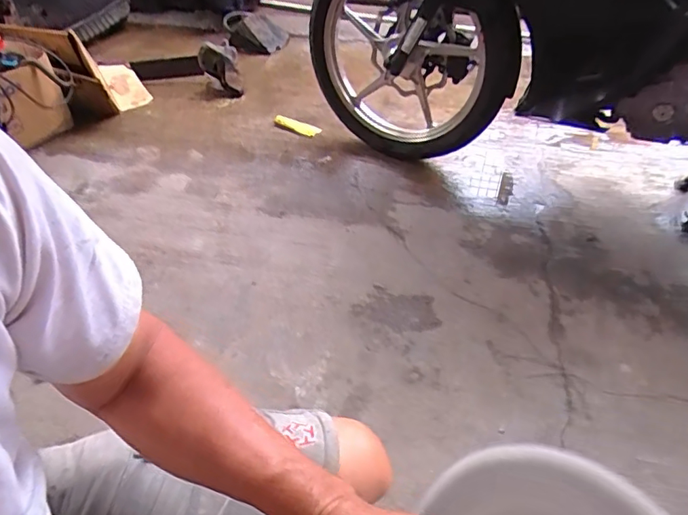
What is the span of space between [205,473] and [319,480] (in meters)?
0.091

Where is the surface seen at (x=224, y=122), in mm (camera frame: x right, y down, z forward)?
(-368, -414, 1596)

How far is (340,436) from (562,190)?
104.6 centimetres

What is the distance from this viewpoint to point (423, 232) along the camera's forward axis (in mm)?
1241

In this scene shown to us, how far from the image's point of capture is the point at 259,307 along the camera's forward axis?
1.081 m

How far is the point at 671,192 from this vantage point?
138.0 cm

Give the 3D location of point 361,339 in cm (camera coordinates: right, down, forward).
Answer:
(3.5, 16.1, 102.5)

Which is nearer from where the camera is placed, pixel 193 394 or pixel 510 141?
pixel 193 394

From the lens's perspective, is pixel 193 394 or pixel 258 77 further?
pixel 258 77

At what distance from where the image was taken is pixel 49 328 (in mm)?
311

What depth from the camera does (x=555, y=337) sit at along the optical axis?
1.022m

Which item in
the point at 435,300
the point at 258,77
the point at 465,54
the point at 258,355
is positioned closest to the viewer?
the point at 258,355

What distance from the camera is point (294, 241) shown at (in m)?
1.212

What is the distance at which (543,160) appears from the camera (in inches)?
59.16

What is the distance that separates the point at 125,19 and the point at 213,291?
5.025 feet

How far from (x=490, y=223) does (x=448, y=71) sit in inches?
16.01

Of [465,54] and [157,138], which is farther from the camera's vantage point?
[157,138]

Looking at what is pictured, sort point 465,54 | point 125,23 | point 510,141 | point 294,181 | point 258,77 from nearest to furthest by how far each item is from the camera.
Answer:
point 465,54, point 294,181, point 510,141, point 258,77, point 125,23

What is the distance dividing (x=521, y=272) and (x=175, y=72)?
50.79 inches

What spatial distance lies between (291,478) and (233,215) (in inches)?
37.87

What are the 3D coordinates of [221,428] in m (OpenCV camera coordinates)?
(-0.098, 0.137, 0.417)

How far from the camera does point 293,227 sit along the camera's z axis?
1234 millimetres

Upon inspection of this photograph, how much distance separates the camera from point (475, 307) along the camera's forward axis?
3.555ft
